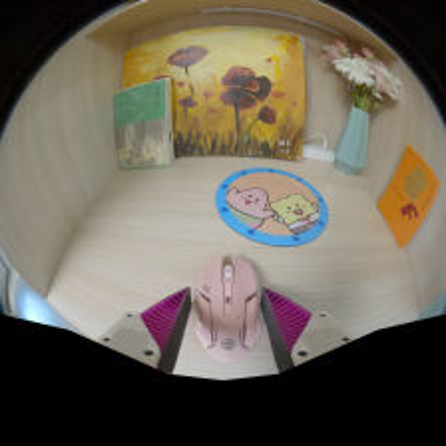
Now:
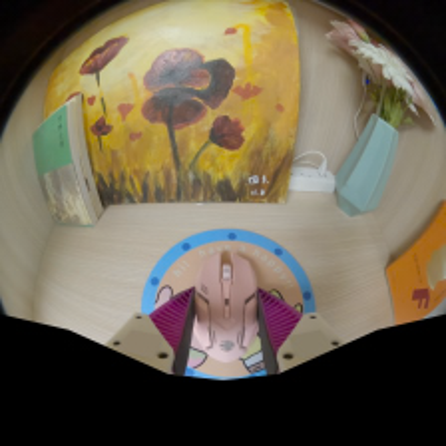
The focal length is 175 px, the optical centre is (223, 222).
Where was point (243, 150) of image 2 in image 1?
[276, 125]
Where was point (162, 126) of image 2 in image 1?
[231, 107]
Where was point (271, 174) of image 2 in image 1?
[292, 140]
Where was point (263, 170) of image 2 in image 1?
[287, 137]
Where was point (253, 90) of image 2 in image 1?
[281, 94]
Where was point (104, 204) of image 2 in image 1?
[177, 154]
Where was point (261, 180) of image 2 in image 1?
[286, 143]
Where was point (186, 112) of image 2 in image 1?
[246, 102]
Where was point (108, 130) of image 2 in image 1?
[193, 104]
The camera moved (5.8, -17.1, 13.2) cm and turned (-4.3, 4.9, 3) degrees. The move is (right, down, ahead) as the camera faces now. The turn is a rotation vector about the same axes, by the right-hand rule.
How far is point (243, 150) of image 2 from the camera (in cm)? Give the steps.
Match in image 1: (276, 125)
Lens distortion: too large to triangulate
Depth by eye: about 22.1 cm
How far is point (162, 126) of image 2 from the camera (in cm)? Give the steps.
Match in image 1: (231, 107)
Lens distortion: too large to triangulate
Depth by eye: about 19.9 cm
